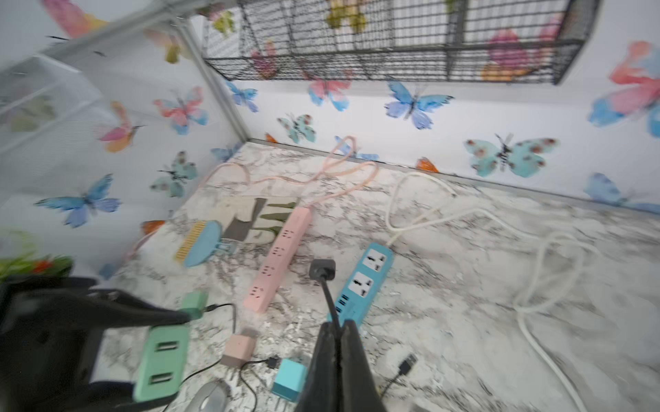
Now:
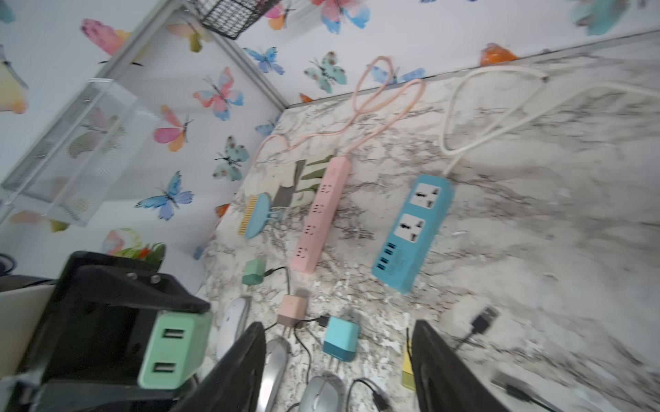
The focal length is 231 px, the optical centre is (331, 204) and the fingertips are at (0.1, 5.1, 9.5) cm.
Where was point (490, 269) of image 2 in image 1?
[413, 325]
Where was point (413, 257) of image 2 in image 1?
[362, 309]
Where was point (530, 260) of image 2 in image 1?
[438, 320]
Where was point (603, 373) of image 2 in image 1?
[473, 402]
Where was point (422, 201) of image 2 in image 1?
[372, 264]
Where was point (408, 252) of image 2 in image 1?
[359, 305]
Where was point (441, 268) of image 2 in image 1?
[380, 320]
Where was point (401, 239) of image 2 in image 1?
[353, 292]
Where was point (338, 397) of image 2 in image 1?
out of view
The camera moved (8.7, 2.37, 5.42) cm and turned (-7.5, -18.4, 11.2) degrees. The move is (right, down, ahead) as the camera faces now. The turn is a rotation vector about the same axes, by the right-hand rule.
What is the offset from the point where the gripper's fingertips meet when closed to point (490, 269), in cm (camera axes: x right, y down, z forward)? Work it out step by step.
Match in image 1: (413, 325)
Lens distortion: small
Without the rotation = (413, 325) rotated by (7.5, 18.4, -11.2) degrees = (526, 281)
Parallax in x = 526 - 490 = 36 px
Pixels from centre = 526 - 331 = 195 px
Depth = (focal length * move right - pixels from centre * move ahead) / parallax = (231 * 8.7 - 195 * 5.42) / 36 = (2009.7 - 1056.9) / 36 = 952.8 / 36 = 26.5 cm
Right of the camera ≈ 18.3 cm
Down from the camera ≈ 6.9 cm
From the fingertips = (right, down, depth) - fingertips = (18.3, 6.9, 26.5) - (0.1, 5.1, 9.5) = (18.2, 1.8, 17.0) cm
Would the fingertips close on that exact spot? no
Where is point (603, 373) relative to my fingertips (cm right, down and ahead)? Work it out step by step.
Match in image 1: (473, 402)
Lens distortion: small, but non-square pixels can throw off triangulation
Estimated depth ≈ 19.4 cm
Right of the camera ≈ 22.9 cm
Down from the camera ≈ 13.3 cm
From the fingertips = (right, down, depth) - fingertips = (22.9, 13.3, 19.4) - (0.1, 5.1, 9.5) = (22.8, 8.2, 9.9) cm
Would the fingertips close on that exact spot? no
